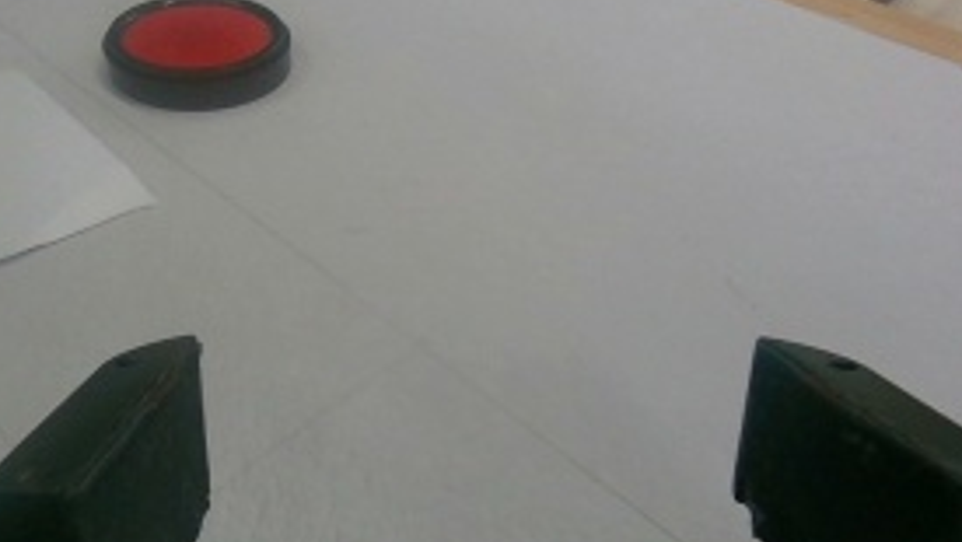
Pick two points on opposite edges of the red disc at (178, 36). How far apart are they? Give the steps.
Physical size ~ 5.4 cm
Edges: (124, 36), (271, 36)
Size in pixels = 271 - 124 = 147 px
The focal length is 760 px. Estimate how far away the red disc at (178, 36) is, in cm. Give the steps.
Distance = focal length * physical size / size in pixels = 760 * 5.4 / 147 = 27.9 cm
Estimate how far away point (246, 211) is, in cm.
23.3
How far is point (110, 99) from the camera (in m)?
0.27
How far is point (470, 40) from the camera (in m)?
0.32
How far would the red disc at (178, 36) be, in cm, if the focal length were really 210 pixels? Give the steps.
Distance = focal length * physical size / size in pixels = 210 * 5.4 / 147 = 7.7 cm
